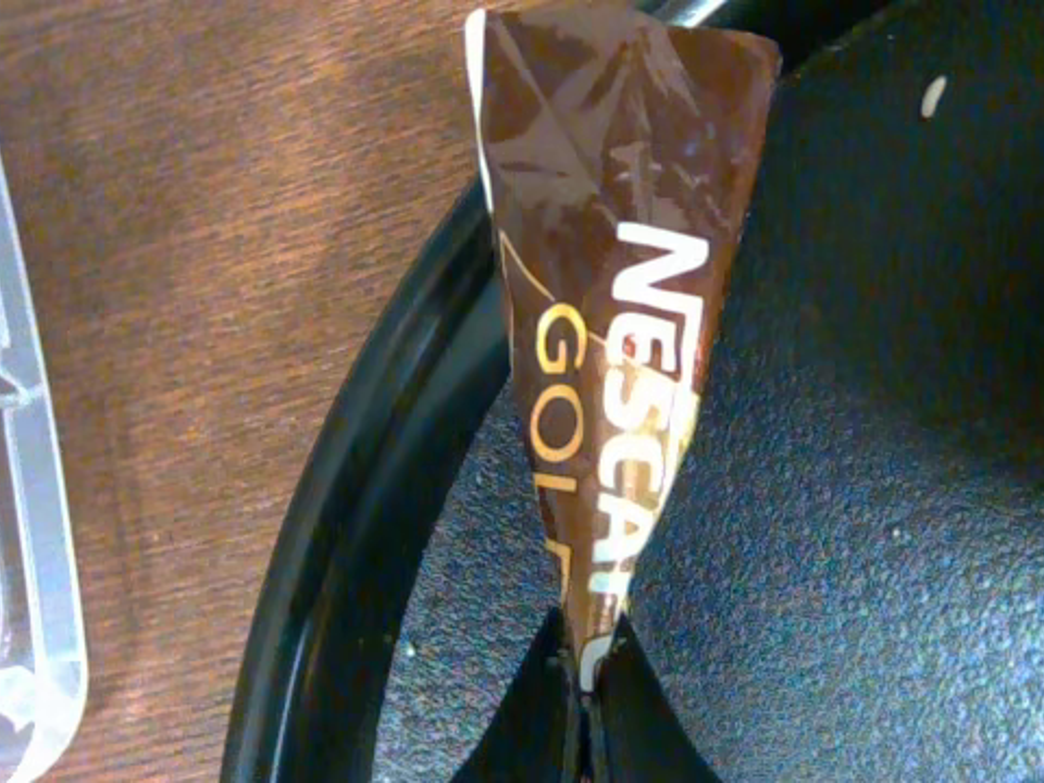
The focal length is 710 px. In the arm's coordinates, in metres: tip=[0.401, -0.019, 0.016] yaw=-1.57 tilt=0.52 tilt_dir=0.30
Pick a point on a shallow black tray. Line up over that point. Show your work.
Shallow black tray: at (936, 607)
Going straight down, the gripper lands at: (614, 599)
Offset right in the image ≈ 0.051 m
Offset up in the image ≈ 0.001 m
Image right, in the arm's axes = (cos(yaw), sin(yaw)) = (cos(-1.57), sin(-1.57)) = (0.001, -1.000)
Image up, in the arm's axes = (-sin(yaw), cos(yaw)) = (1.000, 0.001)
Move = offset right × image right + offset up × image up = 0.051 × (0.001, -1.000) + 0.001 × (1.000, 0.001) = (0.001, -0.051) m
New position = tip + move = (0.401, -0.019) + (0.001, -0.051) = (0.402, -0.070) m
Length of the move = √(0.001² + (-0.051)²) = 0.051 m
Lined up already (within 0.02 m)? 0.051 ≥ 0.02, so no
